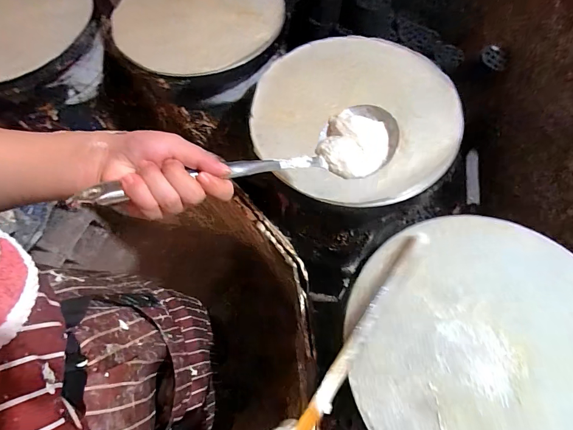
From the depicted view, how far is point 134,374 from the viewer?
0.39 meters

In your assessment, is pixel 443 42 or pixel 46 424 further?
pixel 443 42

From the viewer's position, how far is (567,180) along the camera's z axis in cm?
85.8

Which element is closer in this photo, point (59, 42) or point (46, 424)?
point (46, 424)

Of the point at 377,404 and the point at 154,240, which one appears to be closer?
the point at 377,404

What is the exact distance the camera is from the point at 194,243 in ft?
5.01

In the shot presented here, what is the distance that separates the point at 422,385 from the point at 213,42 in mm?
724

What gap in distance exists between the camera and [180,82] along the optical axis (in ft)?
2.32

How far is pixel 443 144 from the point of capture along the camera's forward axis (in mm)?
596

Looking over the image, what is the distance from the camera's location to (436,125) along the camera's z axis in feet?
2.01

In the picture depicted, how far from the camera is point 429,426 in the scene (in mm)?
413

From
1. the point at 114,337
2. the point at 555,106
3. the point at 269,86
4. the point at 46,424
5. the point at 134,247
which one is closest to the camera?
the point at 46,424

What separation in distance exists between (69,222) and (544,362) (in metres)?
1.48

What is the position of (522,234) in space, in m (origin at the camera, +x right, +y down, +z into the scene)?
(0.351, 0.029, 0.505)

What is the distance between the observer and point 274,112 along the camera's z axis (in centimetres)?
64.2

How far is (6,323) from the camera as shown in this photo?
0.22 m

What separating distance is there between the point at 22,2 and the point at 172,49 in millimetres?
623

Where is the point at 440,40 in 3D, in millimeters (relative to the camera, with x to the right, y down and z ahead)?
(494, -561, 1089)

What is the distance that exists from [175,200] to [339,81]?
1.607 feet

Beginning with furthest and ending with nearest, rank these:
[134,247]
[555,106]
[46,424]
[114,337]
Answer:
[134,247] > [555,106] > [114,337] > [46,424]

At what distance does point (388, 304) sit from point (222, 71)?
0.55 meters

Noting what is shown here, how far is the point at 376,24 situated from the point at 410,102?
25.45 inches

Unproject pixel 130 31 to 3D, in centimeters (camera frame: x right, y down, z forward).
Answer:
(-35.2, -41.2, 76.3)
